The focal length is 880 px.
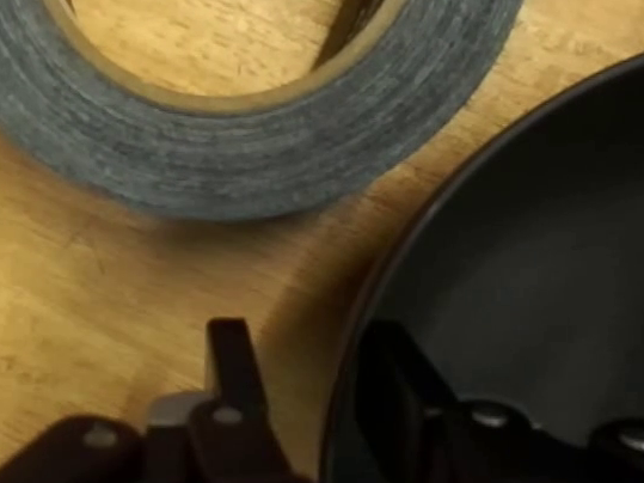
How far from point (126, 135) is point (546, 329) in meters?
0.116

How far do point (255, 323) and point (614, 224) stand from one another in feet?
0.297

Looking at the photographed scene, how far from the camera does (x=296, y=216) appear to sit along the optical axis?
0.770ft

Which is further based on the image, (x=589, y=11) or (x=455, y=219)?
(x=589, y=11)

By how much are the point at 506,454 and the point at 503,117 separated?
13.3cm

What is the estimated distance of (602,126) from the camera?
20.6 centimetres

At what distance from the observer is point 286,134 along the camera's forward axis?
7.26 inches

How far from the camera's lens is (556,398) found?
0.233 metres

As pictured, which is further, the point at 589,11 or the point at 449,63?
the point at 589,11

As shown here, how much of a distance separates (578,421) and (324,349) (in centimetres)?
6.4

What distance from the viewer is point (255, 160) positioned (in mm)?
183

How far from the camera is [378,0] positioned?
0.678 ft

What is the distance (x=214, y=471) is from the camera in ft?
0.363

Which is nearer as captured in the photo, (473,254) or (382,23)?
(382,23)

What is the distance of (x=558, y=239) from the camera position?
226 millimetres

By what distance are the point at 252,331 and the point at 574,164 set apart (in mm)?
88

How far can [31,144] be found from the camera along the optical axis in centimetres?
17.7

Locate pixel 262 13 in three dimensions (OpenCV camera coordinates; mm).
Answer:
(-16, -59, 229)

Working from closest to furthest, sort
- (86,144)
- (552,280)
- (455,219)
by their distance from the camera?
(86,144) → (455,219) → (552,280)

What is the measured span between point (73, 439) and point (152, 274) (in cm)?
11.8

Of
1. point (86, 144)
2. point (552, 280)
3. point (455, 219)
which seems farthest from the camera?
point (552, 280)

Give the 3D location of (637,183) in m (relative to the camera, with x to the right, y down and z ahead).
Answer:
(0.072, -0.013, 0.224)

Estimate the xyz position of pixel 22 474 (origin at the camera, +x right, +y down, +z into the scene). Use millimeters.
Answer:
(-37, 29, 105)
